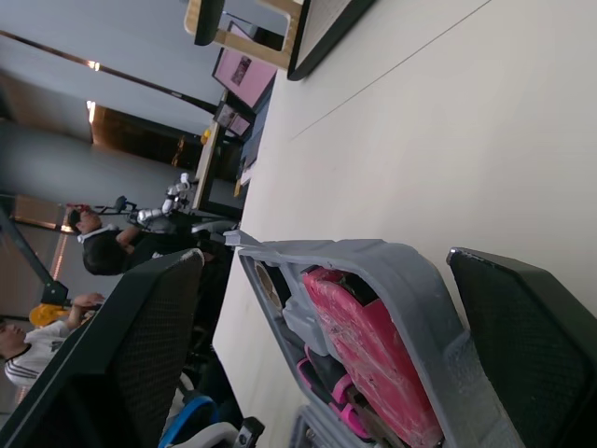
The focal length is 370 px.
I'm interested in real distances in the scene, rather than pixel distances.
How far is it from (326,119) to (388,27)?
4.90 inches

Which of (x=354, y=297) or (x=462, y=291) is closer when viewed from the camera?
(x=462, y=291)

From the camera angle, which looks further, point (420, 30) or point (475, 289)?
point (420, 30)

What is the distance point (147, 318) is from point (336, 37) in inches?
18.12

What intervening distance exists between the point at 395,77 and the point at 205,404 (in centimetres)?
30.5

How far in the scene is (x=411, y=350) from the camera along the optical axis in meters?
0.091

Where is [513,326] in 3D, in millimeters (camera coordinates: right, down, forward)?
(43, 20, 72)

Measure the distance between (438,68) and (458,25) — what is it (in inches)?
1.12

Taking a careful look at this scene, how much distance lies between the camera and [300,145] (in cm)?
51.3

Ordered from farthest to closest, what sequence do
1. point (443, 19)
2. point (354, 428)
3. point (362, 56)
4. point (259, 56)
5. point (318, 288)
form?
point (259, 56), point (362, 56), point (443, 19), point (354, 428), point (318, 288)

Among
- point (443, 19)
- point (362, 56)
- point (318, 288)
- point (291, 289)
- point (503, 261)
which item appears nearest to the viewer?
point (503, 261)

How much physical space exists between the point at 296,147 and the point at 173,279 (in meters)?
0.477

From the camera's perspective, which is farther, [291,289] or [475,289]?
[291,289]

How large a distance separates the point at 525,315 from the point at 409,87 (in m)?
0.250

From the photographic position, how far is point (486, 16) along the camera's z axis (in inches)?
8.57

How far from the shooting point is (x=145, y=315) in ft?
0.213

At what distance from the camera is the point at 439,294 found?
9.8 cm

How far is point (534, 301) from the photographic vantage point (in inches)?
2.60

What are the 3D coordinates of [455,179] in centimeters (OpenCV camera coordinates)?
(8.9, -2.6, 20.6)

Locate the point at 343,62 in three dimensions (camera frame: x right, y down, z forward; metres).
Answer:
(0.052, -0.193, 0.427)

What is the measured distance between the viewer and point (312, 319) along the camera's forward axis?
0.195 metres

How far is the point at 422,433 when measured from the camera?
0.108m

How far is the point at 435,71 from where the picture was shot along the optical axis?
0.254 metres
